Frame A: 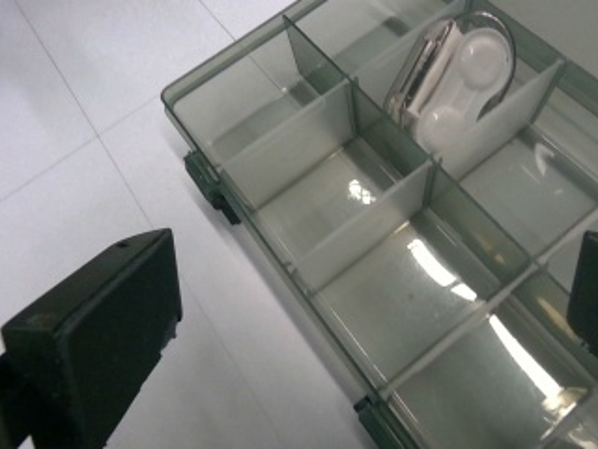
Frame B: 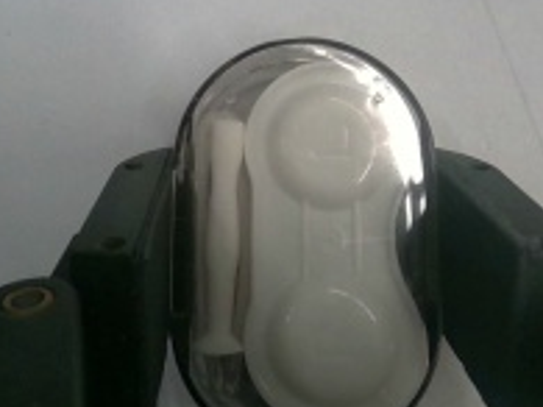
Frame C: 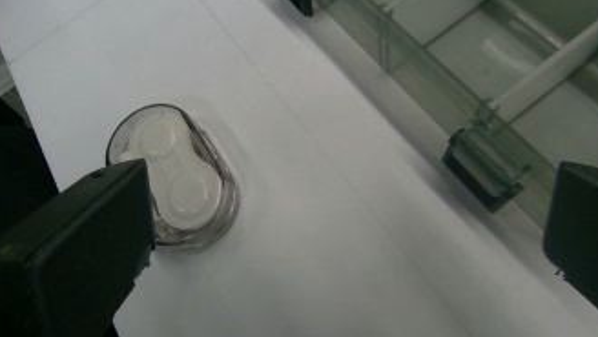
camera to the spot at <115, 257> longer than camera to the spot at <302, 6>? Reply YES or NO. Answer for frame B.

NO

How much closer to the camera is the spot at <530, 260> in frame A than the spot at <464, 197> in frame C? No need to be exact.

29 mm

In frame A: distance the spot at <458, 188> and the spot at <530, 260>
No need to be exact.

32 mm

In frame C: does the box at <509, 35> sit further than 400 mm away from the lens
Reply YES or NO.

NO

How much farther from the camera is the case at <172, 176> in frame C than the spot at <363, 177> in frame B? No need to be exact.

77 mm

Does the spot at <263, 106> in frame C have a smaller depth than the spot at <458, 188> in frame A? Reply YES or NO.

NO

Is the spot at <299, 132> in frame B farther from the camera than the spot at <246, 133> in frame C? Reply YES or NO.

NO

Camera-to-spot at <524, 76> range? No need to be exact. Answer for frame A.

183 mm

